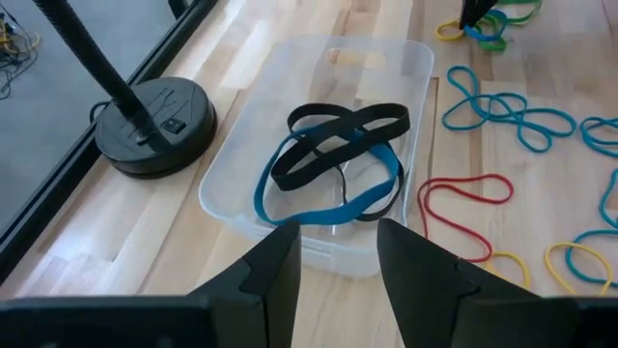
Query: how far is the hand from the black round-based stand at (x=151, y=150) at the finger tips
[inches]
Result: 10.4 inches
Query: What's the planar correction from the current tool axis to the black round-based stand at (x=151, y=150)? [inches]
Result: left 6.7 inches, then down 1.0 inches
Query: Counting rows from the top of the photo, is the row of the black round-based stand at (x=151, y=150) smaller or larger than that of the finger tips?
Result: smaller
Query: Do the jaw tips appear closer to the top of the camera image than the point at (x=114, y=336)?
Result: yes
